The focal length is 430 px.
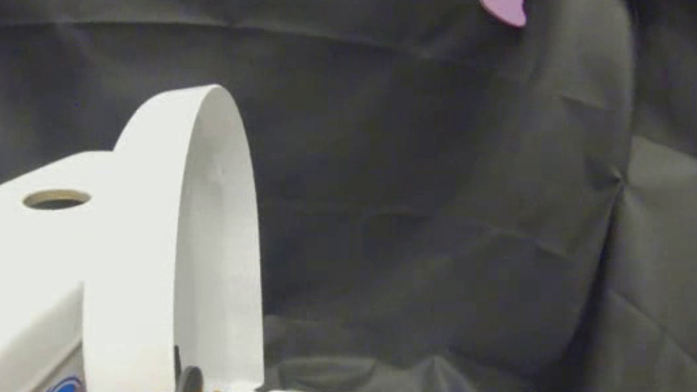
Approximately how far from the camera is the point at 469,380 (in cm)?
118.0

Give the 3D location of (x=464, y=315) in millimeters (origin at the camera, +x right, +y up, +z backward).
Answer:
(352, -365, -1150)

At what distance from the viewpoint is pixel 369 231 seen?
40.99 inches

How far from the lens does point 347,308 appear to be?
1.120 metres

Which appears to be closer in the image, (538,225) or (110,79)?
(110,79)

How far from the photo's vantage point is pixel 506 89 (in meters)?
0.943

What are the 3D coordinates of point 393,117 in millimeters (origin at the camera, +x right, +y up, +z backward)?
(108, 194, -930)

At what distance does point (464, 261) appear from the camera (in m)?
1.101

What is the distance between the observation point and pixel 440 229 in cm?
107.0

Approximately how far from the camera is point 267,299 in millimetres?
1072

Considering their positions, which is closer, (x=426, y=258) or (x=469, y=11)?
(x=469, y=11)

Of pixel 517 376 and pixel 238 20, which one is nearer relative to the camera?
pixel 238 20

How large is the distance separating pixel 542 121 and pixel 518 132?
81mm

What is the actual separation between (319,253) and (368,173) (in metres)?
0.254

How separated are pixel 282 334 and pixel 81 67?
93.5 centimetres

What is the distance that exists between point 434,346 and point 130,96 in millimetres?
1098

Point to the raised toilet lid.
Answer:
[179, 241]

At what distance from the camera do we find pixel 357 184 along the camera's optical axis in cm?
98.1
